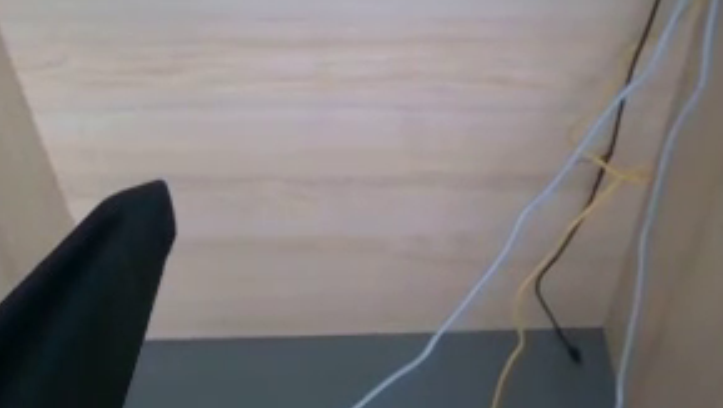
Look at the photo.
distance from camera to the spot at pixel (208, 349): 49.6 inches
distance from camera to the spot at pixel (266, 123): 39.7 inches
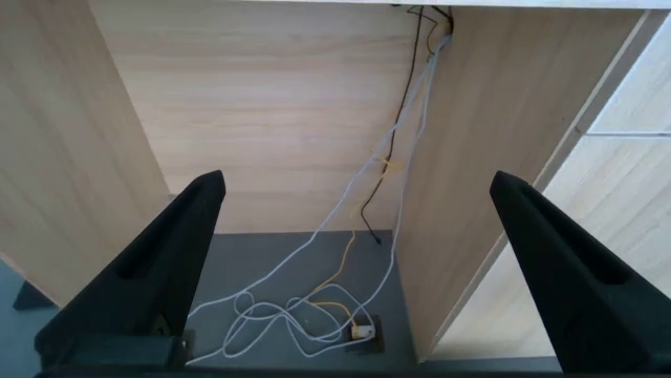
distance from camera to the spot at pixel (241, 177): 42.7 inches
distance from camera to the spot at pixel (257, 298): 44.5 inches
